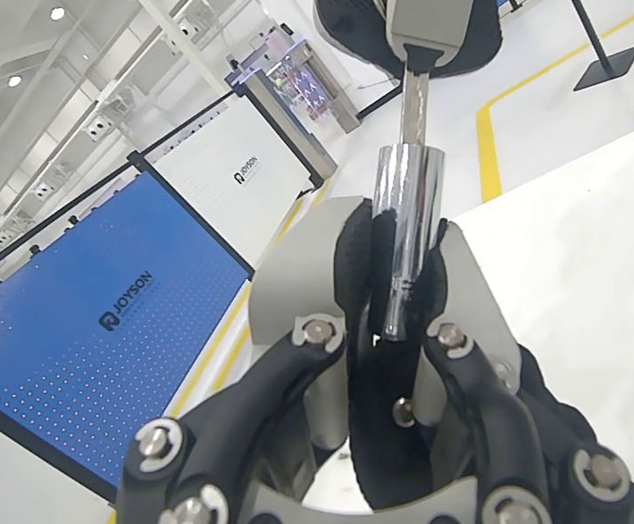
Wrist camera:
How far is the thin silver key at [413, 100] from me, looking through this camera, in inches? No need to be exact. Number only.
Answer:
5
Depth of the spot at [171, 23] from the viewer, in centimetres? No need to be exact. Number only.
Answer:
527
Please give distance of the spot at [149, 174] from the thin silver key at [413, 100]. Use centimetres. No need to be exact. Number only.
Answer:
284
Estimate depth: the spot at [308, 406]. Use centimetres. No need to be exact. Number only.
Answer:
9
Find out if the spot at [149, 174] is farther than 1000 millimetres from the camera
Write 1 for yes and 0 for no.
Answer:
1
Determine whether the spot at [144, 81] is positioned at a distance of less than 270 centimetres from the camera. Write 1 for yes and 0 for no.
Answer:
0
